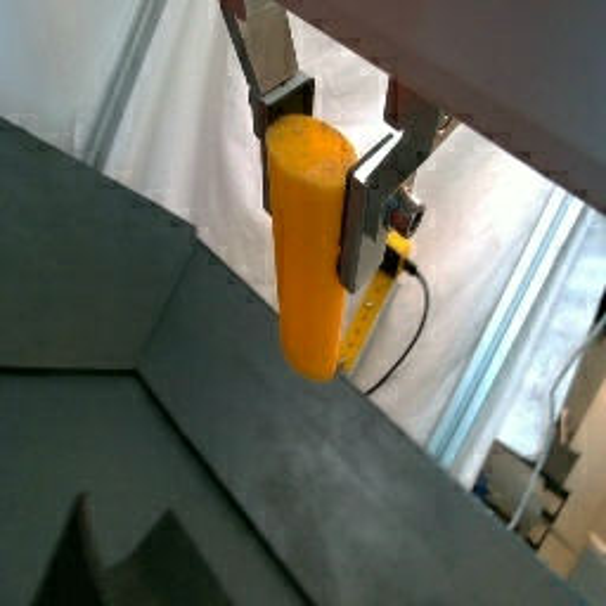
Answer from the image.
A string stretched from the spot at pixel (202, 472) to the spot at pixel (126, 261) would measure 24.6cm.
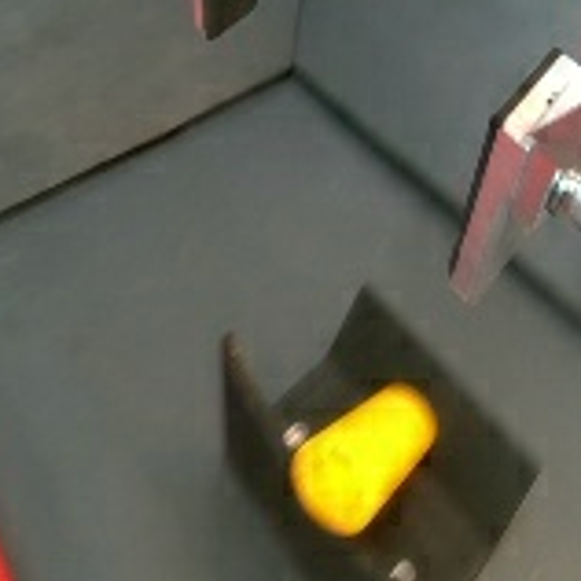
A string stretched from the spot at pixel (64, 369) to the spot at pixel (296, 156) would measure 21.7cm.
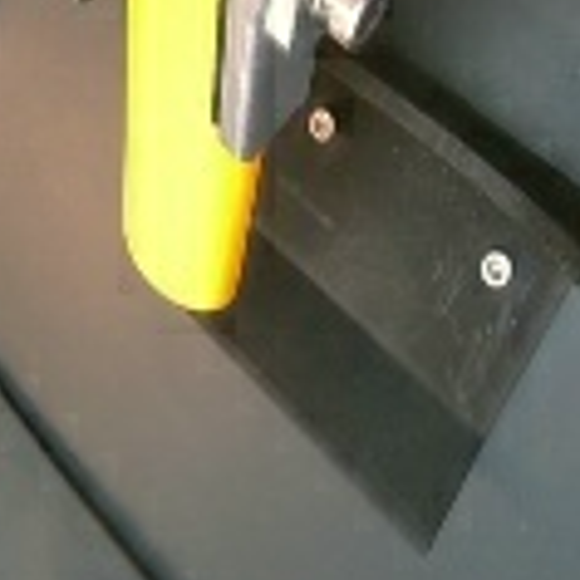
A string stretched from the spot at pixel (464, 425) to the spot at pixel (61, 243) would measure 20.3cm.
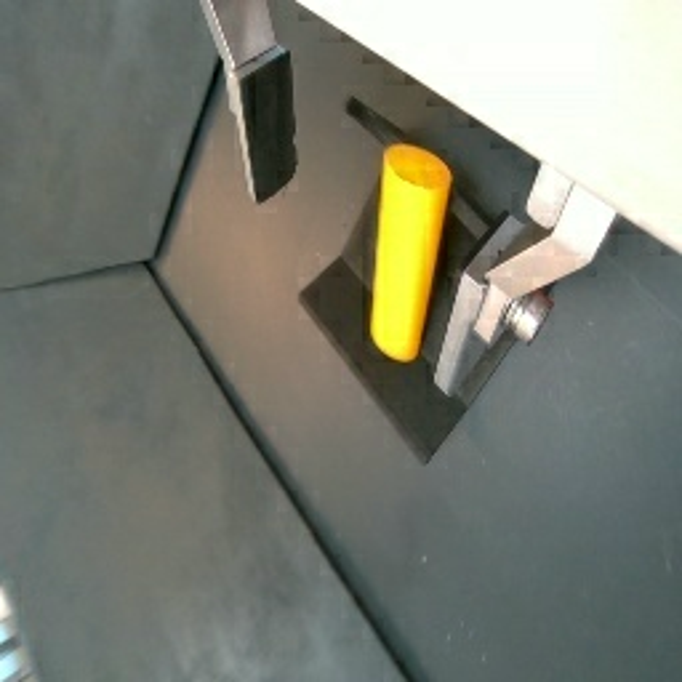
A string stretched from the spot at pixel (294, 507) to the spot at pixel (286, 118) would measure 25.4cm.
